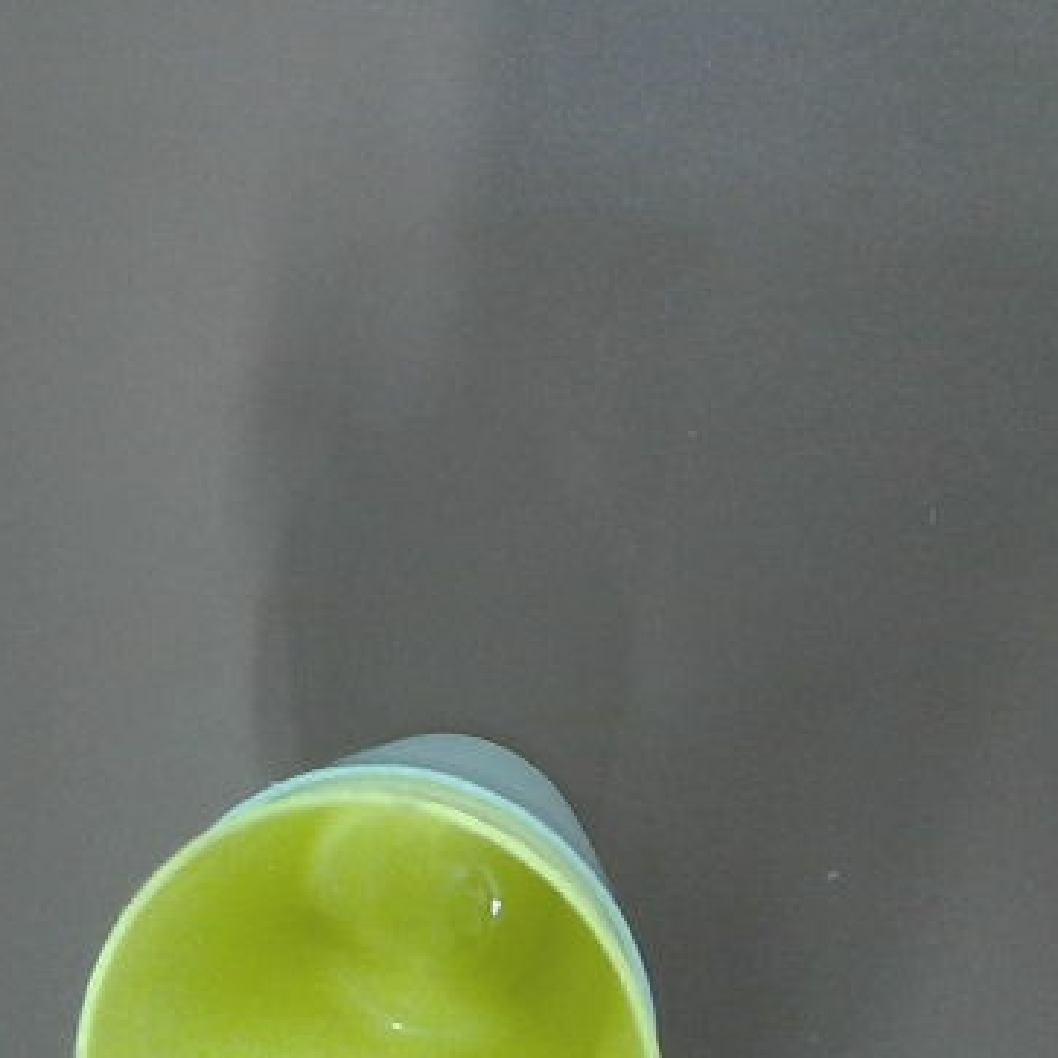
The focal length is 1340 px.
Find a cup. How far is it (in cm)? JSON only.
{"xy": [394, 931], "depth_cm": 26.4}
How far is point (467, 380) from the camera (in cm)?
28.4
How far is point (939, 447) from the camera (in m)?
0.271
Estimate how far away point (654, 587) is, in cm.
27.6
